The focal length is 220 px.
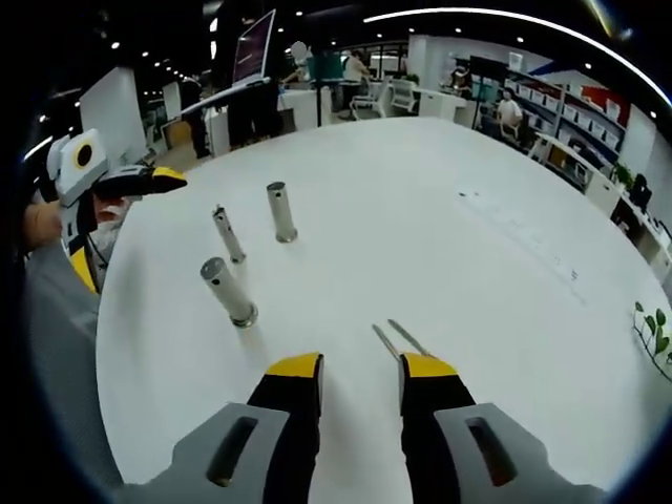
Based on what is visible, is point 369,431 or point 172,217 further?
point 172,217

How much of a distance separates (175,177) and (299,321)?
21.0cm

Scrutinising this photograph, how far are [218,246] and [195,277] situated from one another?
50mm

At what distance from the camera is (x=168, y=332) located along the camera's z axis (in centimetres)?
15.3

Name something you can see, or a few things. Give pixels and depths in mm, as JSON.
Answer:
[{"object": "held cotter pin", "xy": [405, 336], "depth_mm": 163}]

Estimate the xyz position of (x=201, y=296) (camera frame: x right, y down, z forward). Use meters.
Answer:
(-0.150, 0.040, 0.185)

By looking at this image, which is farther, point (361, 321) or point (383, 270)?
point (383, 270)

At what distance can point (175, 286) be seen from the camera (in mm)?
192

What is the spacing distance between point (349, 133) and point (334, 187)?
0.30 metres

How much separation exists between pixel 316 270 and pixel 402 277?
82mm

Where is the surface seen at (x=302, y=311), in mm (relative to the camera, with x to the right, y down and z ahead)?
(-40, 46, 180)

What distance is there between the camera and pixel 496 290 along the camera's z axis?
191 millimetres

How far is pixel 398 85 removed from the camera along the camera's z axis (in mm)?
2895

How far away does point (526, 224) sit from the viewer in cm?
27.1

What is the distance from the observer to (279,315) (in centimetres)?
17.6

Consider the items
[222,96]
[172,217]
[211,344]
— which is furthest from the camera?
[222,96]

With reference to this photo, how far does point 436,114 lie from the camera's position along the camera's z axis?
260.5 centimetres

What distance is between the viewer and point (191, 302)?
0.18m
